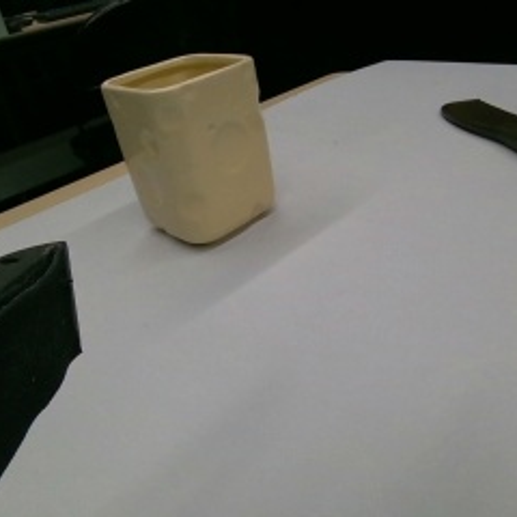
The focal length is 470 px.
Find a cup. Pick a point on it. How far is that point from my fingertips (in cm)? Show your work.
Where the fingertips would meet: pixel (313, 267), depth ≈ 11.2 cm
Cup: pixel (186, 119), depth ≈ 27.6 cm
Forward = object depth - fingertip depth = 27.6 - 11.2 = 16.4 cm
Right of the fingertips ≈ -6.0 cm
Down from the fingertips ≈ -8.4 cm
Straight-line distance = √(forward² + right² + down²) = √(16.4² + (-6.0)² + (-8.4)²) = 19.4 cm
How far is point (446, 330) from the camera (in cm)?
23.0
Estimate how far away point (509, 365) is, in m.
0.206
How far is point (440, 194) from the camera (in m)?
0.345
